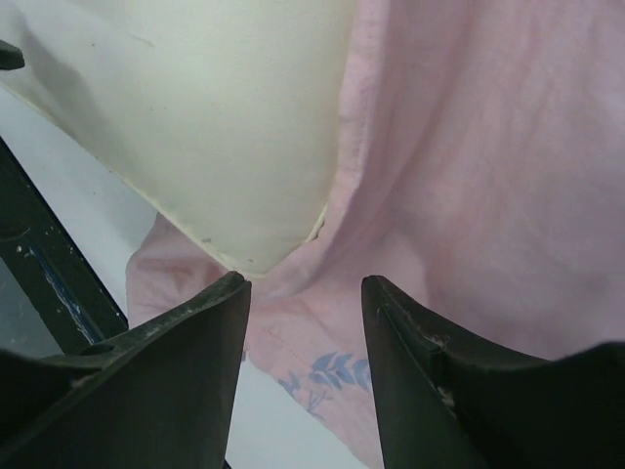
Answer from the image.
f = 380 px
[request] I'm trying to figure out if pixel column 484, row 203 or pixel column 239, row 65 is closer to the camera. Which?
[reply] Going with pixel column 239, row 65.
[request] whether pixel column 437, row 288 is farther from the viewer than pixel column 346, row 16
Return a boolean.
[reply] true
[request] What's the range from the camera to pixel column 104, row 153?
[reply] It's about 20.9 centimetres away.
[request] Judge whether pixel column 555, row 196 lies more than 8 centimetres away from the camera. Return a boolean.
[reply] true
